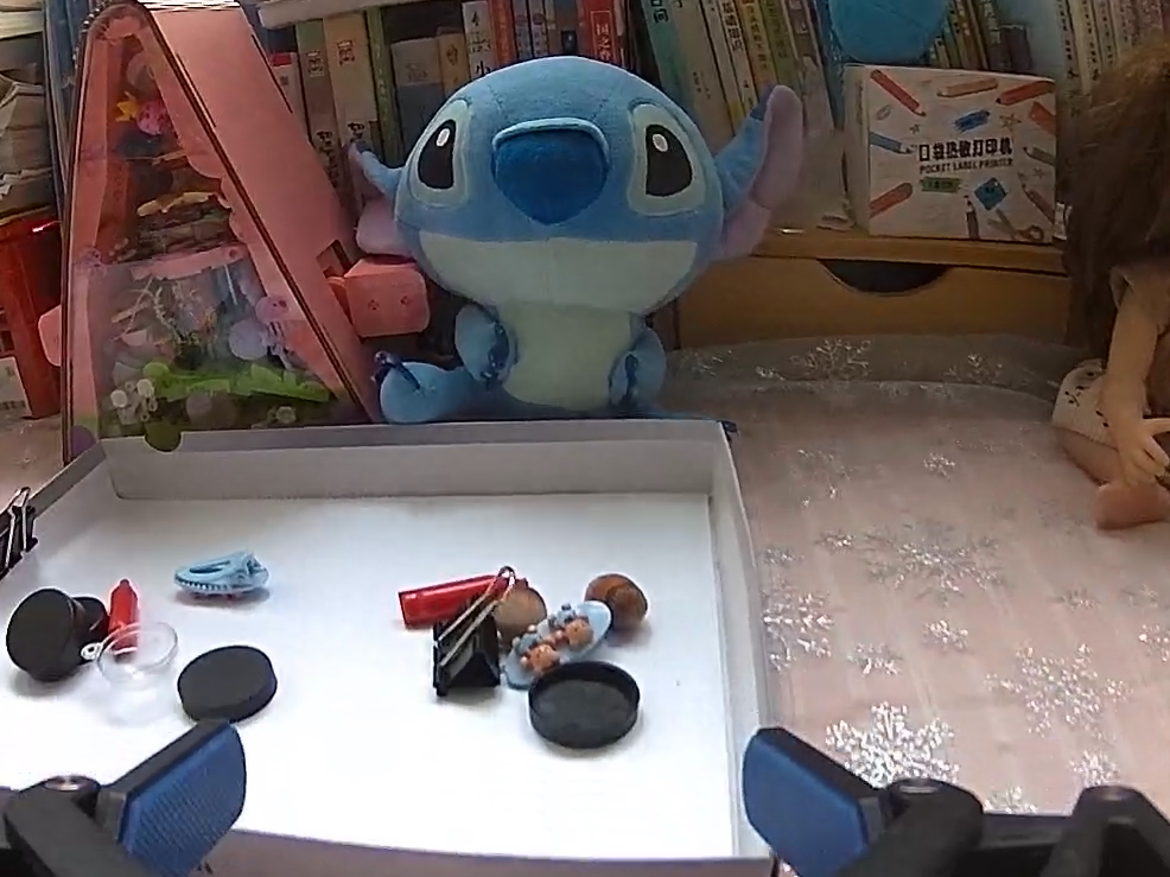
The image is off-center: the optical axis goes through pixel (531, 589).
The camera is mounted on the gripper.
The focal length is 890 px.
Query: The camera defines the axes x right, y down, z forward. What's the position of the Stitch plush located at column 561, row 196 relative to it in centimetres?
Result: (2.3, -13.1, 33.9)
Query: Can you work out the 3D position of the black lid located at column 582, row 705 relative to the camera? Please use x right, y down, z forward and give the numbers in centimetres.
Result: (2.3, 5.4, 25.7)
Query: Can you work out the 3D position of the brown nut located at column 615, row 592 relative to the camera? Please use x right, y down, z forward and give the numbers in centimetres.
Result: (3.7, 2.3, 28.9)
